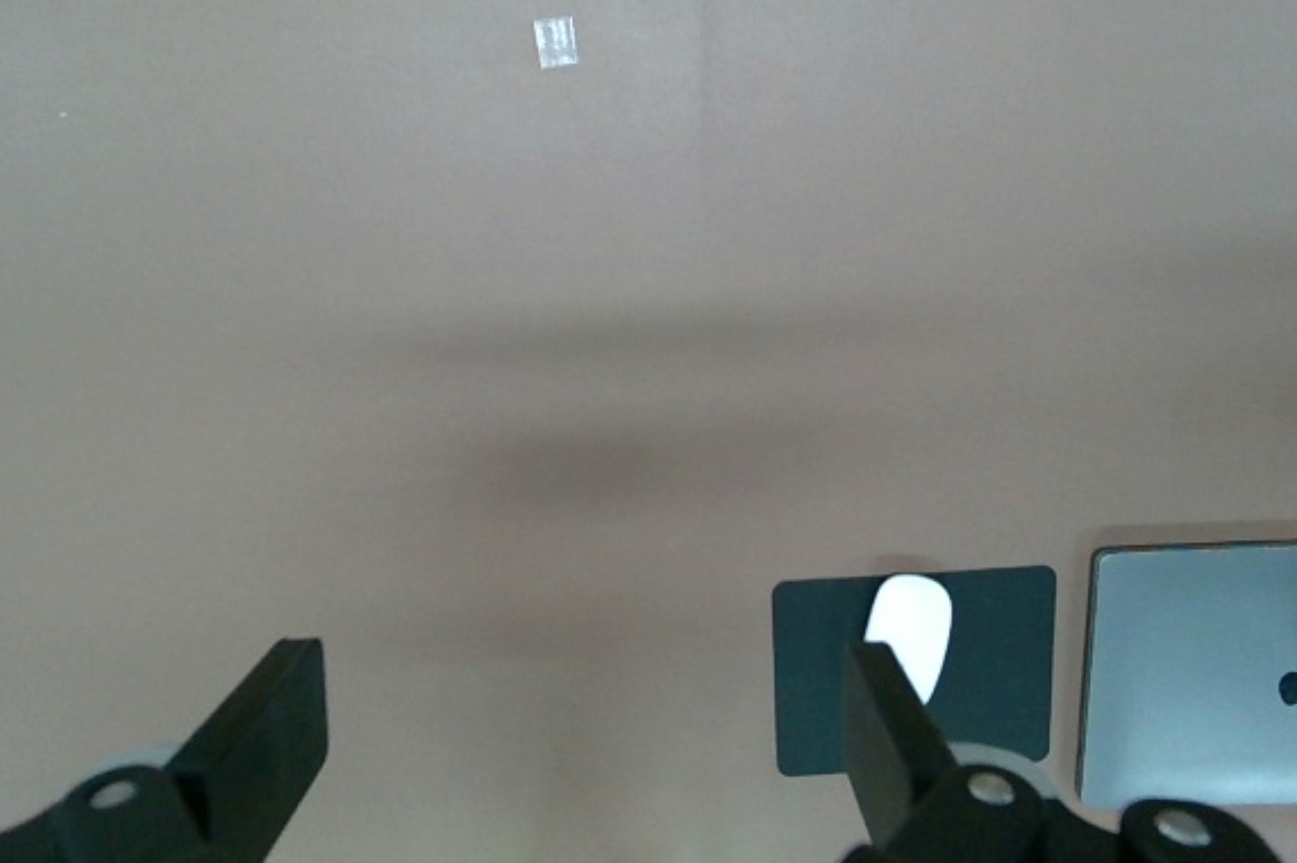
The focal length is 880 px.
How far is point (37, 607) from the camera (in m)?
0.64
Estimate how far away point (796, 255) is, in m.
0.59
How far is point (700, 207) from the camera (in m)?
0.58
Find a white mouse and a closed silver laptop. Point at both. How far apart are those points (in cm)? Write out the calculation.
White mouse: at (907, 630), depth ≈ 63.0 cm
Closed silver laptop: at (1225, 671), depth ≈ 64.2 cm
Offset across the image ≈ 24.1 cm
Depth offset = 64.2 - 63.0 = 1.2 cm
Straight-line distance = √(offset across the image² + depth offset²) = √(24.1² + 1.2²) = 24.1 cm
